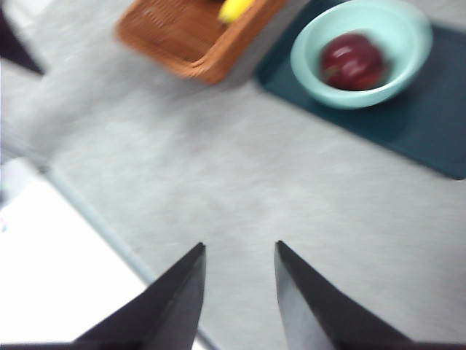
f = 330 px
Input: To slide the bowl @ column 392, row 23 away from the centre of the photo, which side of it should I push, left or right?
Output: Left
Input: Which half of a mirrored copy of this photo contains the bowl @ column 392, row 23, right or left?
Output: Left
